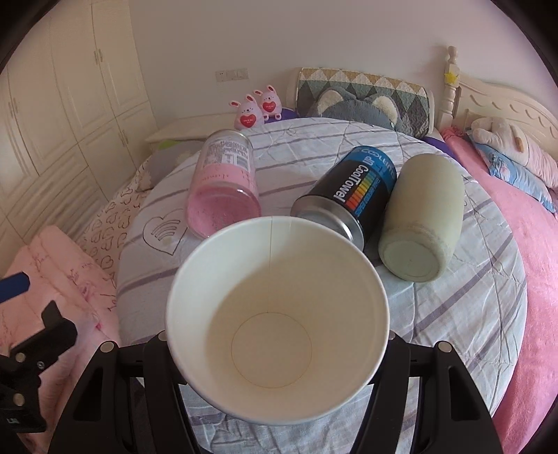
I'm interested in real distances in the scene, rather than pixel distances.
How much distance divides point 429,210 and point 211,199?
16.6 cm

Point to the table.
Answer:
[471, 314]

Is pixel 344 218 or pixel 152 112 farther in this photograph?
pixel 152 112

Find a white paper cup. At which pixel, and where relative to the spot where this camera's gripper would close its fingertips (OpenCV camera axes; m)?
(276, 314), offset (0.000, 0.006, -0.013)

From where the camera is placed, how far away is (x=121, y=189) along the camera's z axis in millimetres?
1504

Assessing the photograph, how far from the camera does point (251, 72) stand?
1.05 meters

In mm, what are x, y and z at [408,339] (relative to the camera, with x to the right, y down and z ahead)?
(96, 72, 121)

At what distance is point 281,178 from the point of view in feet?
0.86

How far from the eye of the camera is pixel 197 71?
1125mm

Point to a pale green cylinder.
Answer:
(422,217)

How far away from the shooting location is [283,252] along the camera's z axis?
3.61 inches

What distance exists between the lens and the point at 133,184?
3.827 feet

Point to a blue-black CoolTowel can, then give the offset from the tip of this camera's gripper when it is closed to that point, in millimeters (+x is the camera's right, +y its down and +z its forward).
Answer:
(352,189), offset (55, -72, 15)

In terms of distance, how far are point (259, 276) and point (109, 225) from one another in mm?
1240

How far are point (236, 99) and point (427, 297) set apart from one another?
1528 mm

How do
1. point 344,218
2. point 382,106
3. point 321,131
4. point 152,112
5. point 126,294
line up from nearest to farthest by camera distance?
point 344,218 < point 126,294 < point 321,131 < point 382,106 < point 152,112

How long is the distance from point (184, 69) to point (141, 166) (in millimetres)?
812

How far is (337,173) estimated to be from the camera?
0.16 m

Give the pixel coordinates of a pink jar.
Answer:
(223,189)

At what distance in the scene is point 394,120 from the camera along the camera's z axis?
2.363 feet

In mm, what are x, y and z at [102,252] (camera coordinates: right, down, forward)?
(-852, 64, 808)

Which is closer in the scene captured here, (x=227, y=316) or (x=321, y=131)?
(x=227, y=316)
